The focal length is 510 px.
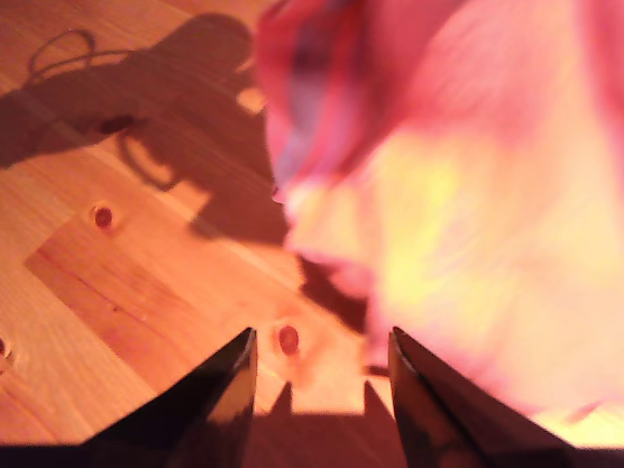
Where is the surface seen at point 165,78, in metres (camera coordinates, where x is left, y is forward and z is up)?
(0.117, 0.409, 0.125)

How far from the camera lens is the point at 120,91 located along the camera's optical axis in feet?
1.345

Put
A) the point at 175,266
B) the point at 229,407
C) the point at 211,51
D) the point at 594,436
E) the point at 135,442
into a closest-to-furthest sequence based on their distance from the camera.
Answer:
the point at 135,442 → the point at 229,407 → the point at 594,436 → the point at 175,266 → the point at 211,51

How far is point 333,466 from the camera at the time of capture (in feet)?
0.815

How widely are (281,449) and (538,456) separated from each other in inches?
8.46

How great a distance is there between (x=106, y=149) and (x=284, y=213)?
0.154m

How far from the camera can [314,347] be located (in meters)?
0.279

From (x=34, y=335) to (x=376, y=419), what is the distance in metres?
0.212

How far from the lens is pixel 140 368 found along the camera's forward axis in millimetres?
291

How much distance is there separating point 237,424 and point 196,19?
1.337 ft

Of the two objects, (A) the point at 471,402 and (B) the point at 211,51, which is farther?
(B) the point at 211,51

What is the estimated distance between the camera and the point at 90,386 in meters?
0.291

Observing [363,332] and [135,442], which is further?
[363,332]

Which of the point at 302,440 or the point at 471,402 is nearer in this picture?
the point at 471,402

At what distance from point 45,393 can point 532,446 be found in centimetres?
29.2

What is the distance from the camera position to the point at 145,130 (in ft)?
1.258

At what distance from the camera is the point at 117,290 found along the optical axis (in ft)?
1.049

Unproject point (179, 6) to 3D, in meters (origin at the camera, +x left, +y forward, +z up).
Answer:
(0.117, 0.455, 0.202)

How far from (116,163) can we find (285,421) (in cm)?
22.4

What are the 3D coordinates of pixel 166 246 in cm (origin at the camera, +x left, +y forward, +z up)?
(9.3, 32.9, -0.8)

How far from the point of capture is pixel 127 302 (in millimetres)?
314

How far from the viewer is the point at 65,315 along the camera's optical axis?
0.317m

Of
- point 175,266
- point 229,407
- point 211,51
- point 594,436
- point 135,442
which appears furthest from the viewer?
point 211,51
